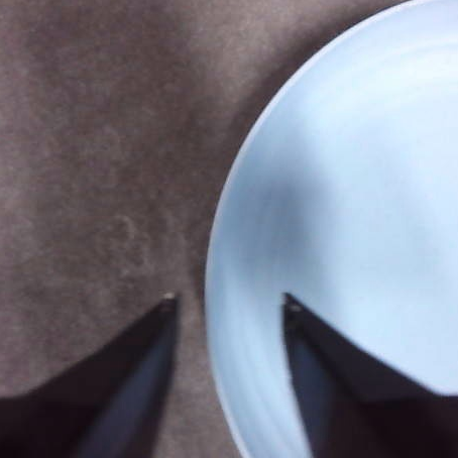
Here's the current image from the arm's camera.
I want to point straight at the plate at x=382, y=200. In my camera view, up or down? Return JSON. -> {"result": "up"}
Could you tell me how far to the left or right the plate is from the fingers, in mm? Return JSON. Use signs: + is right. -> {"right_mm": 57}
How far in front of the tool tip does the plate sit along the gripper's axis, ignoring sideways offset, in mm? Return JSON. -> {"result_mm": 49}
